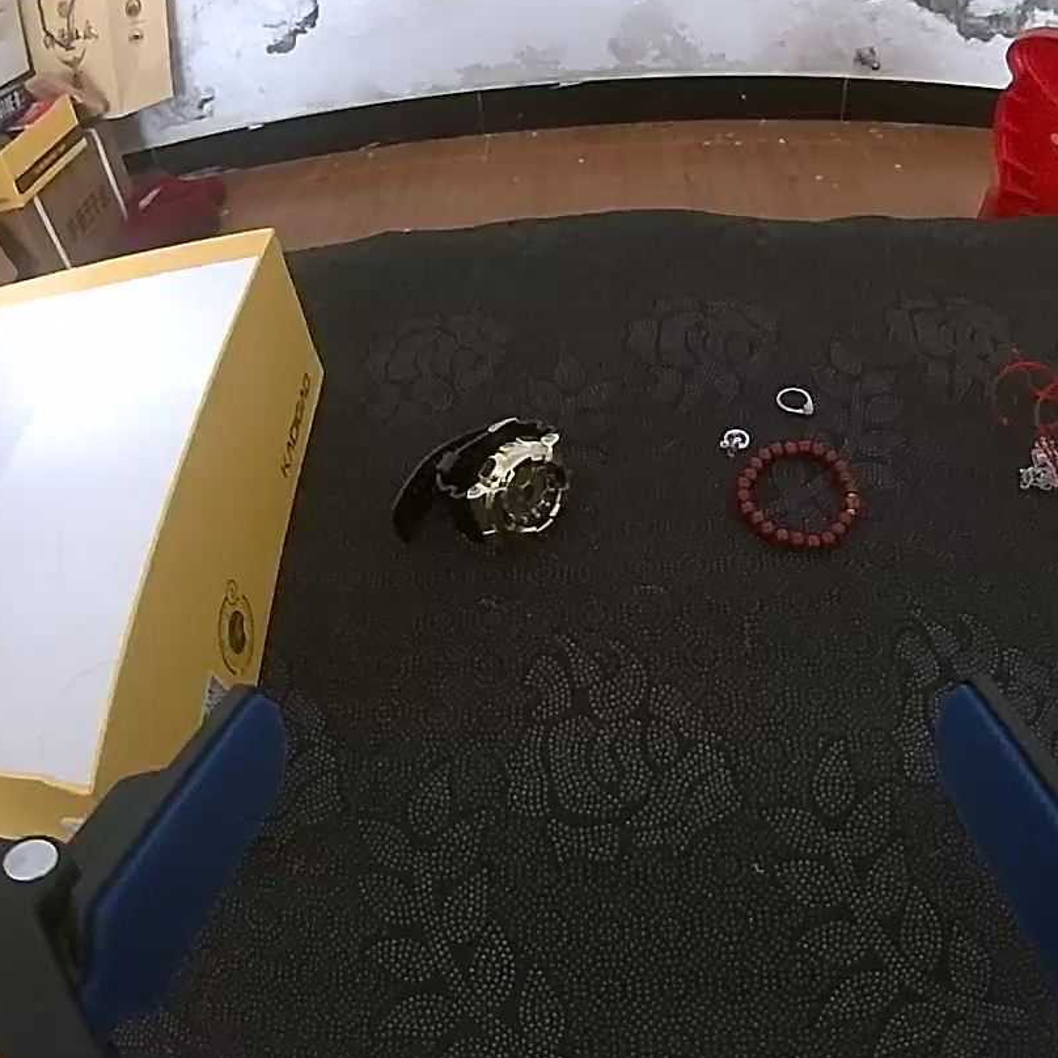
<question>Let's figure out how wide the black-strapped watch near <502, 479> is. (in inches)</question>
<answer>Approximately 3.3 in</answer>
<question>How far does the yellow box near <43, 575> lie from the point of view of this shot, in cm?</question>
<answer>Approximately 38.2 cm</answer>
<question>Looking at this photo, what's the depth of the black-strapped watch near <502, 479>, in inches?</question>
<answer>Approximately 14.4 in</answer>
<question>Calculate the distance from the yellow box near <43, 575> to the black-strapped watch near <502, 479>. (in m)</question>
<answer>Approximately 0.285 m</answer>
